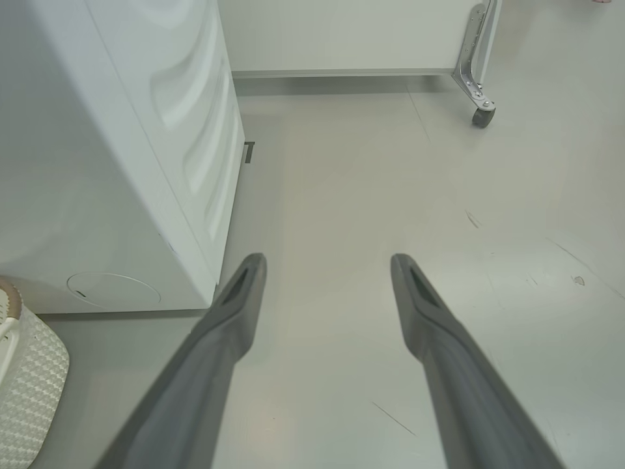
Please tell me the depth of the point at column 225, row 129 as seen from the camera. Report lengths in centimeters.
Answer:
59.5 cm
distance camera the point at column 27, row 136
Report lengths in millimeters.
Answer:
230 mm
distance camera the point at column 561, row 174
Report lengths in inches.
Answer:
26.9 in
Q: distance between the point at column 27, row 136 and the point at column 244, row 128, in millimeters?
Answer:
641 mm
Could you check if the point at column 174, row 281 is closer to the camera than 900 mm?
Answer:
yes
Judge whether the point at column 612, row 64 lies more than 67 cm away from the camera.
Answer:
yes
